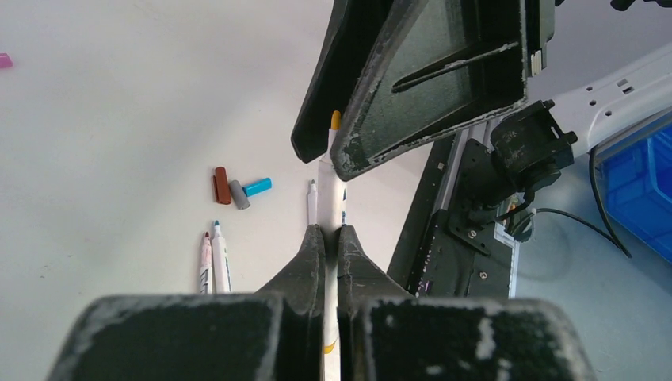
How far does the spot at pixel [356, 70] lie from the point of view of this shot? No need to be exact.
149 mm
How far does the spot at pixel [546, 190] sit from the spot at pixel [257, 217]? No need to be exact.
497 mm
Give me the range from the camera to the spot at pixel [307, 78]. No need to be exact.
490 mm
